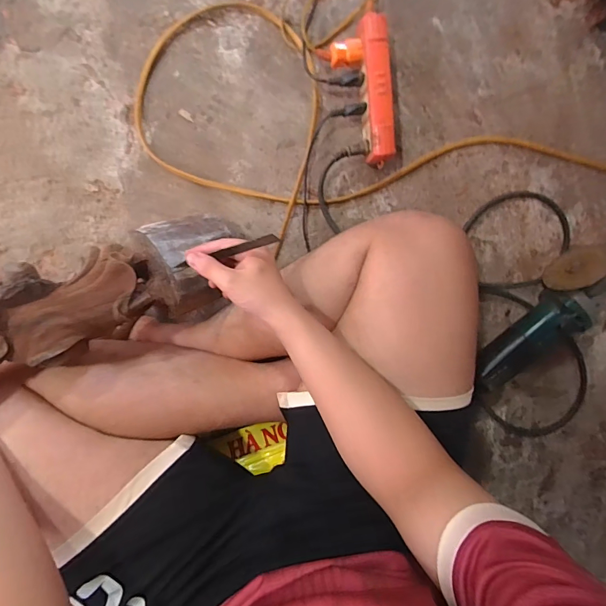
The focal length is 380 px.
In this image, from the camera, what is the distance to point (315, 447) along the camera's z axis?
49.9 centimetres

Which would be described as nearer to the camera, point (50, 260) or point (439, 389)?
point (439, 389)

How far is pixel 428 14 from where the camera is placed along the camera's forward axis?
1.834 ft

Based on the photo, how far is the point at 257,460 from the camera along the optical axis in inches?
22.90

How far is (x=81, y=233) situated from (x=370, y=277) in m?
0.47

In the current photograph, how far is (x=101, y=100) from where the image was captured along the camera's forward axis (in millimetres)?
589

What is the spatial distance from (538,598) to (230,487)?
0.35 m

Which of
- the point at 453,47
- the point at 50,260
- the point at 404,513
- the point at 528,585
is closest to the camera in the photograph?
the point at 528,585

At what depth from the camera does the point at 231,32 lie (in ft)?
1.87

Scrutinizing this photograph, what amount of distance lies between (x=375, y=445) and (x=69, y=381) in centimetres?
34.9

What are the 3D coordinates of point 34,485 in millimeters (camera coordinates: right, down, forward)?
(-274, 186, 392)

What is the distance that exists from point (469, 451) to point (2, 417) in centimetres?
67.1

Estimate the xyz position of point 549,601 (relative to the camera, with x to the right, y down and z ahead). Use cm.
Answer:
(15.5, 18.8, 24.1)

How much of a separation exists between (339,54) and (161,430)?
555 mm

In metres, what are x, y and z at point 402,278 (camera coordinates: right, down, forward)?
(0.112, -0.027, 0.432)

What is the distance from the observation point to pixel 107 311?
43.8 cm

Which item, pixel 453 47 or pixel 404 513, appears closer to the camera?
pixel 404 513

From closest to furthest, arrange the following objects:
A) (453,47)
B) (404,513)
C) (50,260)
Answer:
1. (404,513)
2. (453,47)
3. (50,260)

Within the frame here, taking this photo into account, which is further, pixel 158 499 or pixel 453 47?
pixel 453 47

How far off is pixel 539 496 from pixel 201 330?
0.64 meters

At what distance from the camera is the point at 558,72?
0.56m

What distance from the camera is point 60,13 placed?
0.57m

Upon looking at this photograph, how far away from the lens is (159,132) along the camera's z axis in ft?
1.96
